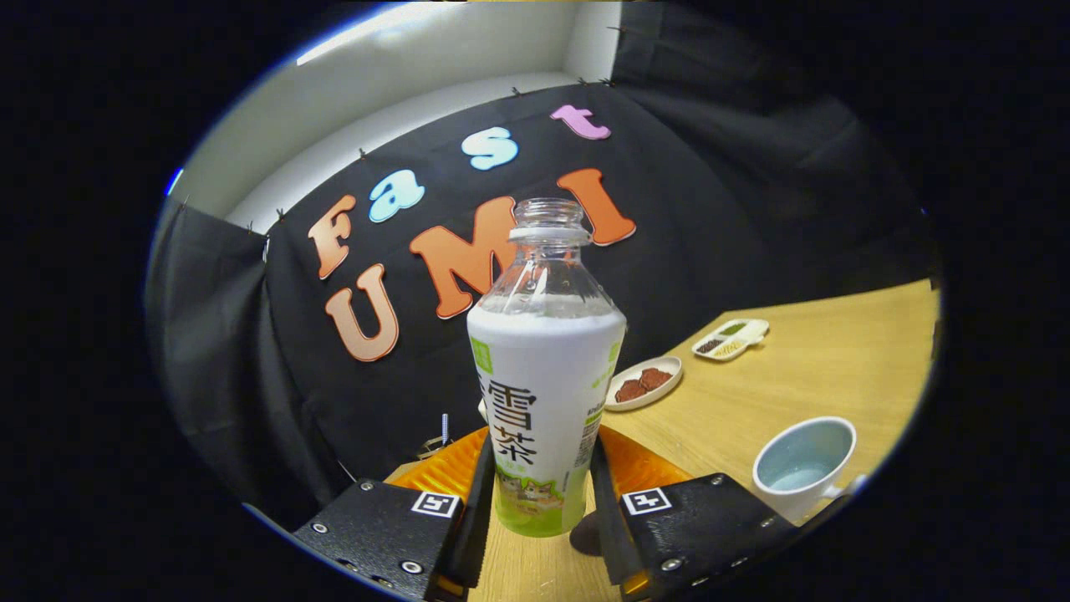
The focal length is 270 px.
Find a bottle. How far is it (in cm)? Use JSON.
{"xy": [542, 394], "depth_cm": 8.6}
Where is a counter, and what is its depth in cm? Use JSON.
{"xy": [751, 401], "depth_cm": 28.0}
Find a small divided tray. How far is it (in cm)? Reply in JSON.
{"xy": [730, 339], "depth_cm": 49.9}
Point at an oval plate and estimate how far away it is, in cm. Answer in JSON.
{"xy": [644, 384], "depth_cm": 52.0}
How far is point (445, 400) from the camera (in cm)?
71.3
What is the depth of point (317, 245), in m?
0.776
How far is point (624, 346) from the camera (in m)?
0.722
